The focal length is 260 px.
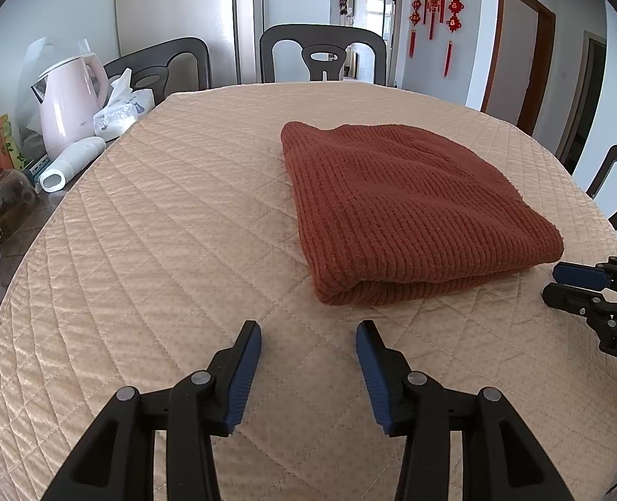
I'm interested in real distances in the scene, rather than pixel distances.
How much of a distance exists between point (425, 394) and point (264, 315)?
0.320ft

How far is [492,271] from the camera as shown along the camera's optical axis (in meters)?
0.137

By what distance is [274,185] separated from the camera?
234mm

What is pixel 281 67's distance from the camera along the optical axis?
2.562 feet

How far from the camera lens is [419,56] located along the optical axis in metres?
2.375

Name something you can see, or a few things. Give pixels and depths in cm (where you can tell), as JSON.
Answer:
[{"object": "pink kettle", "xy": [70, 101]}, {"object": "white cylinder", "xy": [73, 163]}, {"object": "rust-red knitted sweater", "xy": [401, 208], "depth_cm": 14.0}, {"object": "tissue pack", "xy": [122, 110], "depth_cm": 36.6}, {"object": "beige quilted tablecloth", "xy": [161, 243], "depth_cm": 18.0}]

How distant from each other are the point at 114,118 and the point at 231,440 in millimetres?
559

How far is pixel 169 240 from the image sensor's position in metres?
0.181

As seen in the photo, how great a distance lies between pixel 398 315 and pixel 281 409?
0.276 ft

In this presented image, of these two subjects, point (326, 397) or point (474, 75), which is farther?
point (474, 75)

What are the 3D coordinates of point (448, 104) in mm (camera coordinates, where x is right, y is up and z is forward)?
(378, 397, 564)

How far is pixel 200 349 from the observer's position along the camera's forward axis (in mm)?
126

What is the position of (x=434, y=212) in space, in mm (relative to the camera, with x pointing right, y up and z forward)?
(73, 22, 140)

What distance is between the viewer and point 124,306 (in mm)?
139

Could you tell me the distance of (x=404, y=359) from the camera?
0.290ft

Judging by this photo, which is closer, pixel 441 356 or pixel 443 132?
pixel 441 356

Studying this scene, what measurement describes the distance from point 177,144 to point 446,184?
0.324 m
